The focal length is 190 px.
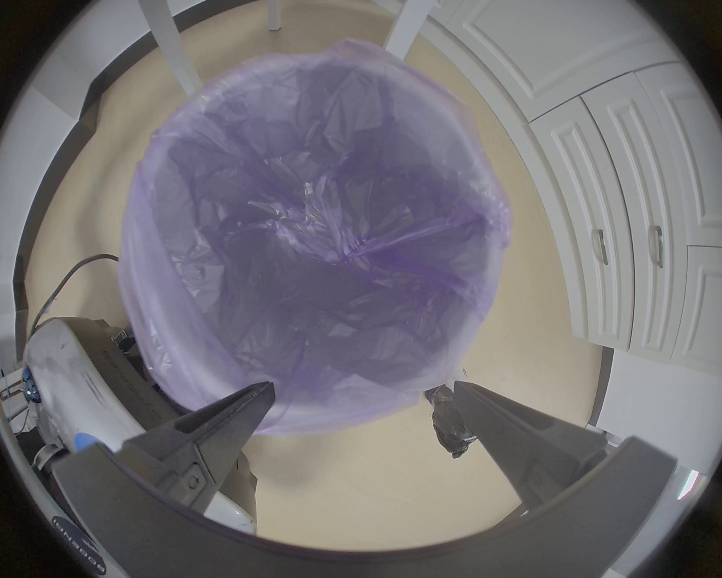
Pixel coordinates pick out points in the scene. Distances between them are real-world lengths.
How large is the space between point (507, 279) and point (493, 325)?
0.122 metres

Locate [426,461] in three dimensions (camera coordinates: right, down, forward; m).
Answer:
(0.180, 0.471, 0.412)

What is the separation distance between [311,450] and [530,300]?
67.8 cm

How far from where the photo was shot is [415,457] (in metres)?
0.401

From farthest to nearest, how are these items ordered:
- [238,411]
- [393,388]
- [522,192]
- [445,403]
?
[522,192] → [445,403] → [393,388] → [238,411]

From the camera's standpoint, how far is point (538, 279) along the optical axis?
17.93 inches

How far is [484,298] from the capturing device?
113mm

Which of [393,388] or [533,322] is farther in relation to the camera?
[533,322]

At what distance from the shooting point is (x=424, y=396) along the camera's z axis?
385 millimetres

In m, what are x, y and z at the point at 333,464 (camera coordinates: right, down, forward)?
(-0.062, 0.402, 0.354)

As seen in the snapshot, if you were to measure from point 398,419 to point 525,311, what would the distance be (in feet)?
1.459

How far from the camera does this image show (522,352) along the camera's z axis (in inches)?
18.02

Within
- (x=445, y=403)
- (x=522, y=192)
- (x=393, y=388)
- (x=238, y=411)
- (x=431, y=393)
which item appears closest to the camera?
(x=238, y=411)

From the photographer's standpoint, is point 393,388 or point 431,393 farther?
point 431,393

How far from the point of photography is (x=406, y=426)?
1.260ft

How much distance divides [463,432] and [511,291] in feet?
1.202

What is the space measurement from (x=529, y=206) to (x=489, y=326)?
38.0cm

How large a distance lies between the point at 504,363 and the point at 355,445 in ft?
1.432

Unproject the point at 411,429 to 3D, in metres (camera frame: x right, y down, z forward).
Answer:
(0.120, 0.328, 0.389)

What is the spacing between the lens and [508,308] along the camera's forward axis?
0.427 metres

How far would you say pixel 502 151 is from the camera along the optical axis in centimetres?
40.4

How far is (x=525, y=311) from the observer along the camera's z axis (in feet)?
1.466
